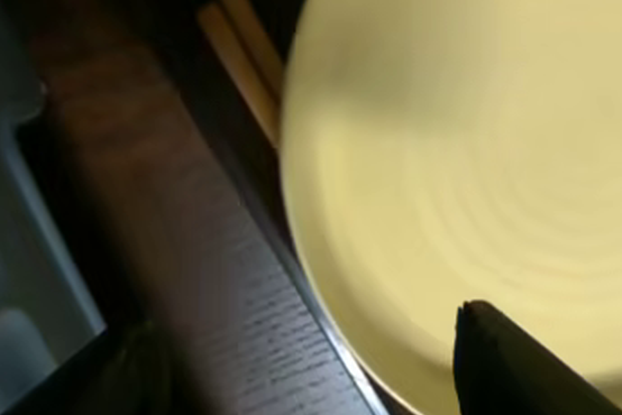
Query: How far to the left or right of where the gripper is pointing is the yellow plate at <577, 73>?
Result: right 8.3 cm
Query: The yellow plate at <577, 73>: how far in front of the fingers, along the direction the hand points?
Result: 9.1 cm
